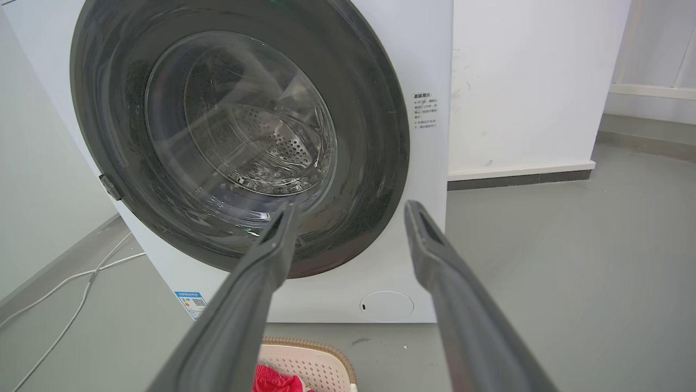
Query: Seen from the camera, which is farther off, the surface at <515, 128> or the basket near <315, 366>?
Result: The surface at <515, 128>.
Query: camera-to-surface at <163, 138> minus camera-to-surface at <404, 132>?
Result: ~11.3 centimetres.
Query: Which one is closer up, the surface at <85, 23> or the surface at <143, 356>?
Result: The surface at <85, 23>.
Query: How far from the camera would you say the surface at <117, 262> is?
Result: ~104.5 centimetres.
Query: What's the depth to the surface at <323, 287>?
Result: ~57.2 centimetres.
